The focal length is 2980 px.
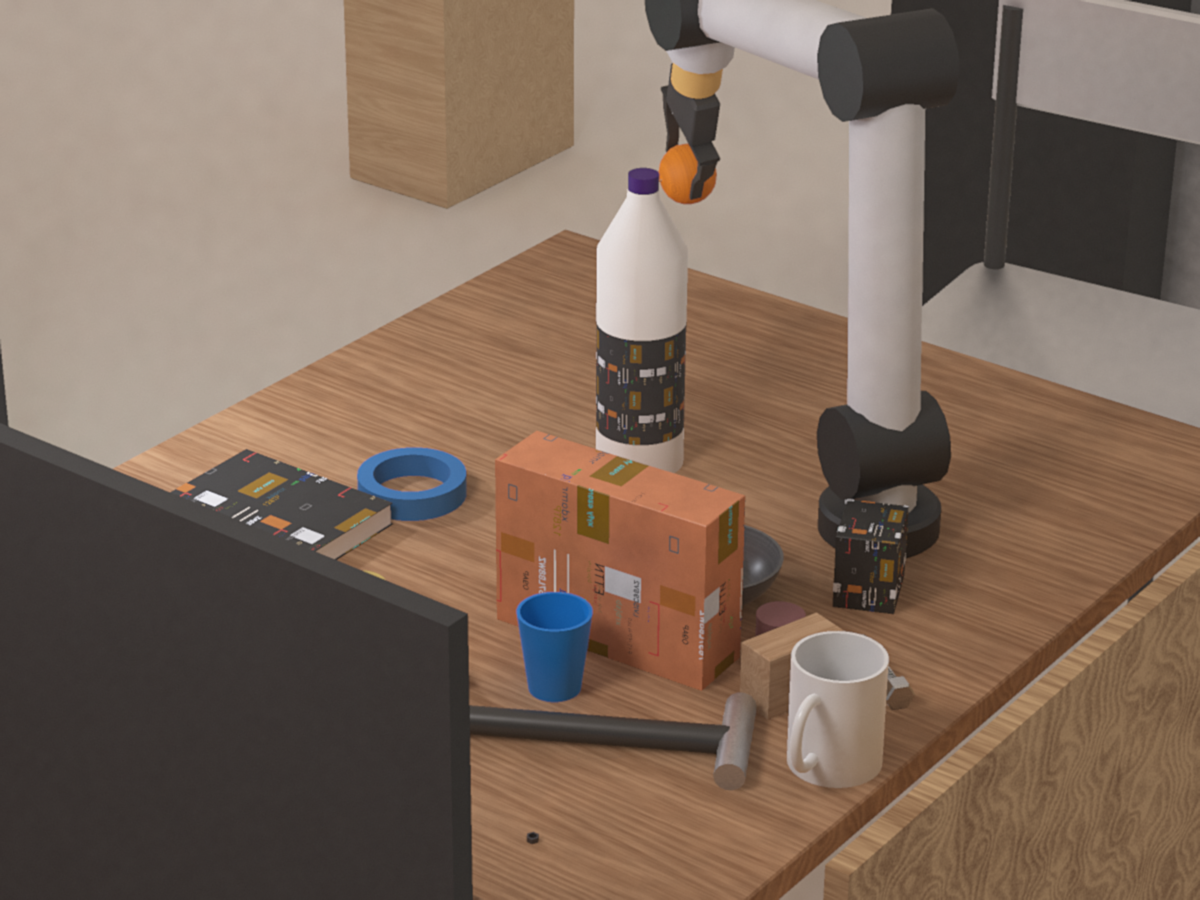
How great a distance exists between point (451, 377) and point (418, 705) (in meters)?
1.25

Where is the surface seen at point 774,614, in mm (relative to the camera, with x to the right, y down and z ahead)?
(155, 146, 2648)

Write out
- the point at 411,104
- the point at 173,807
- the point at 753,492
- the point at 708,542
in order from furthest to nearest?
the point at 411,104, the point at 753,492, the point at 708,542, the point at 173,807

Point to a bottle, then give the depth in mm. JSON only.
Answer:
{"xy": [642, 330], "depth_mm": 2876}

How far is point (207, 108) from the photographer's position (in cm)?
566.2

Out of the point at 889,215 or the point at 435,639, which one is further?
the point at 889,215

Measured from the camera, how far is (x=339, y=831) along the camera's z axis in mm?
2023

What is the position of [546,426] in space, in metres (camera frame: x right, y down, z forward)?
(-0.055, -0.024, 3.056)

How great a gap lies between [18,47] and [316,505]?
332.5cm

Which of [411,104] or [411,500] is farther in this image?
[411,104]

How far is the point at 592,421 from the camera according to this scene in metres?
3.07

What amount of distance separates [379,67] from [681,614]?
9.121 ft

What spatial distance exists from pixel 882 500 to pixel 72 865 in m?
0.92

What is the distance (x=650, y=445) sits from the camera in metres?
2.94

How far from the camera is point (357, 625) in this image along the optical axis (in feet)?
6.33

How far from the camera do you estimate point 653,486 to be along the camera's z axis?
8.524ft

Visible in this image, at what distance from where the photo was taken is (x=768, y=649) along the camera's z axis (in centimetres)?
256.2

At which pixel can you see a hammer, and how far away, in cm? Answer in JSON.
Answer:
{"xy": [634, 733], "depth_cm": 252.1}

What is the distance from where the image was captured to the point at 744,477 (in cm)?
296.2
